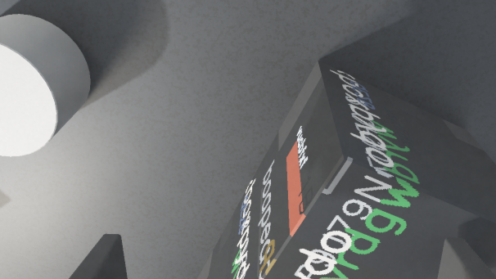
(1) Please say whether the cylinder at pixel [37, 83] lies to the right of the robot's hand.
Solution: no
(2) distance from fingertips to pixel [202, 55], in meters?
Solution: about 0.104 meters
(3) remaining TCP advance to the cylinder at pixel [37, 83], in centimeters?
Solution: about 4.8 centimeters
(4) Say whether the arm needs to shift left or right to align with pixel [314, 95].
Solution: right
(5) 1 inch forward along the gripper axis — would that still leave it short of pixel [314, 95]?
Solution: yes
